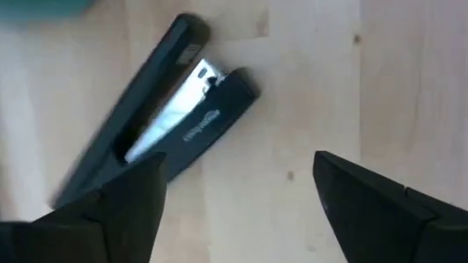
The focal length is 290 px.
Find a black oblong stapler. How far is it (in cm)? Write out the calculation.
Location: (184, 100)
Endpoints: (115, 104), (194, 160)
Size in pixels = √((194 - 115)² + (160 - 104)²) = 97 px
Actual size ≈ 5.7 cm
Distance = focal length · actual size / size in pixels = 290 · 5.7 / 97 = 17.0 cm
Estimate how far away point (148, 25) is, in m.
0.186
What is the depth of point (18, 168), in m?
0.246
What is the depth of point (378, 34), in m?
0.144
